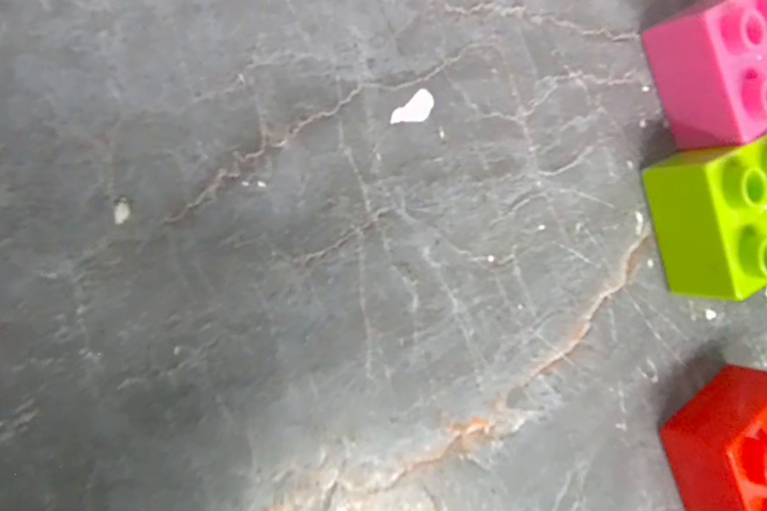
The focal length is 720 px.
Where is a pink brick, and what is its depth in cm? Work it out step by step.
Location: (731, 66)
Opposite edges: (712, 2), (761, 134)
Apparent size = √((761 - 712)² + (134 - 2)²) = 141 px
Actual size ≈ 3.3 cm
Depth = focal length · actual size / apparent size = 720 · 3.3 / 141 = 16.9 cm
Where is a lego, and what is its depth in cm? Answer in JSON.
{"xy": [745, 441], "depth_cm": 17.1}
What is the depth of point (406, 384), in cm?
14.9
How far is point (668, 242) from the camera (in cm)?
18.3
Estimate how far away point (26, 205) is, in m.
0.12
